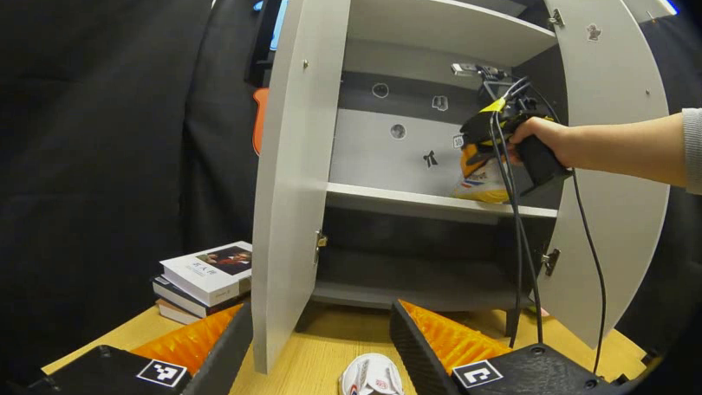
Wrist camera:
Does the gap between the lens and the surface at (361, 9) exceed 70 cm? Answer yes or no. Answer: no
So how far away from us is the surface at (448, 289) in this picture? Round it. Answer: 49 cm
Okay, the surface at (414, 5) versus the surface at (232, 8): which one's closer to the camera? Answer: the surface at (414, 5)
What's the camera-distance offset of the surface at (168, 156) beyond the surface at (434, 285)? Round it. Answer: 27 cm
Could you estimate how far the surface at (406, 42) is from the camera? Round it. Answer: 61 cm
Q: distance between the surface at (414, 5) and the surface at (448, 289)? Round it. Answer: 65 cm
